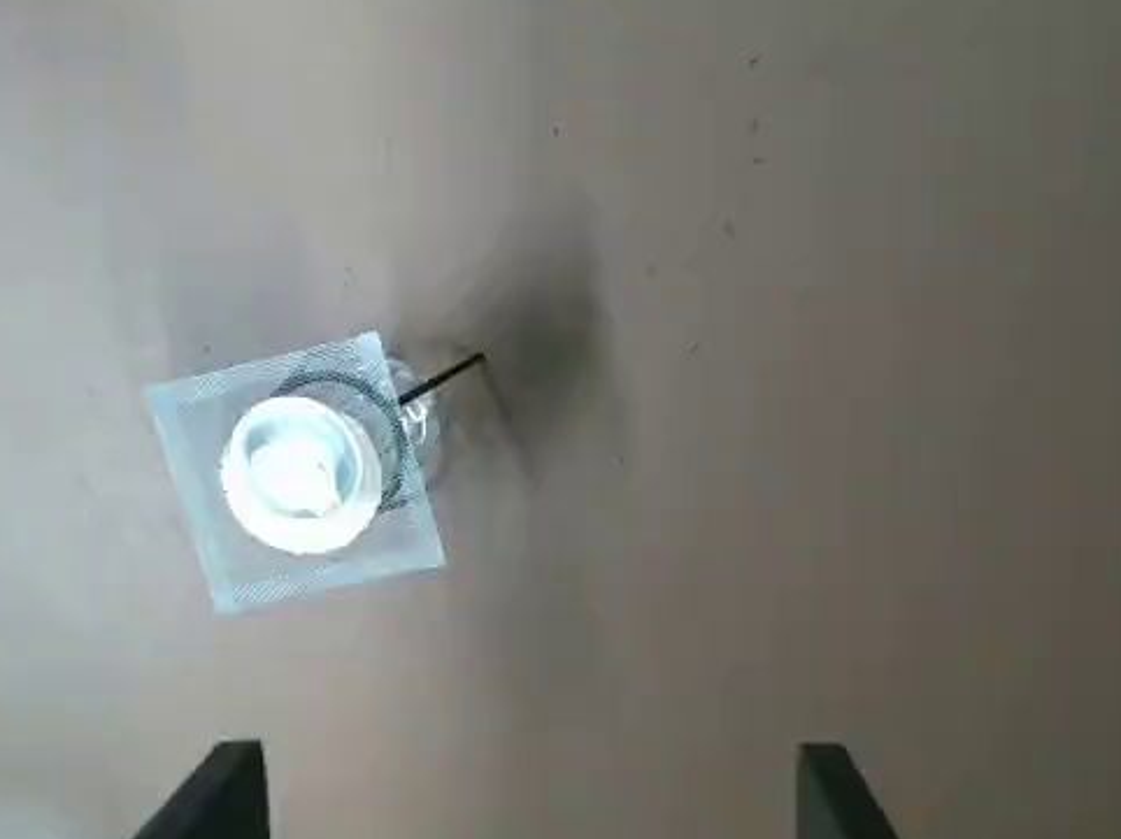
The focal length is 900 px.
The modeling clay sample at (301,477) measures 8 cm across.
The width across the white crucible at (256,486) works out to 8 cm.
